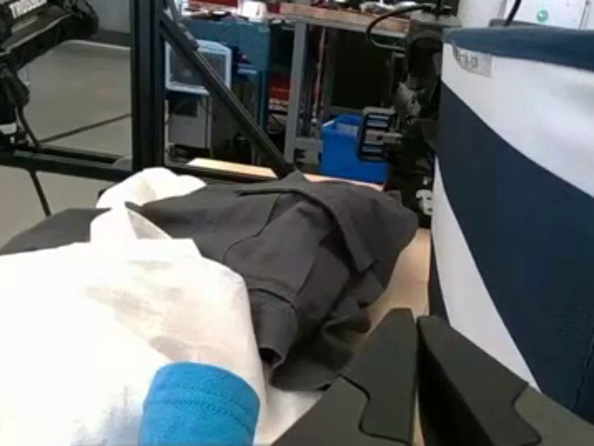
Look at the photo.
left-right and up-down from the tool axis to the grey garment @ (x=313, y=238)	5.4 centimeters left, 10.0 centimeters down
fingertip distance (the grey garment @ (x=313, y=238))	34.8 centimeters
